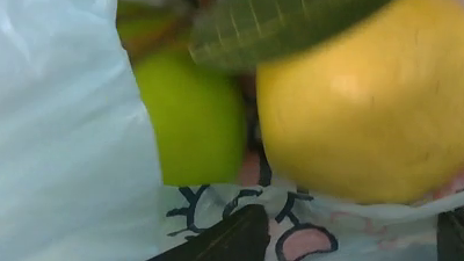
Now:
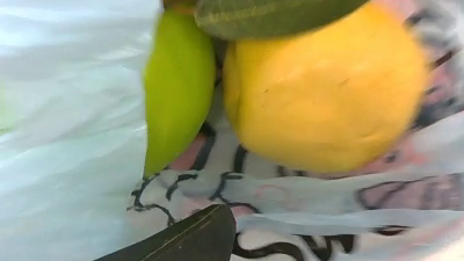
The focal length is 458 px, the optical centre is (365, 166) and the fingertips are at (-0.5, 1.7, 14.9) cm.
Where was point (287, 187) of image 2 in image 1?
[363, 215]
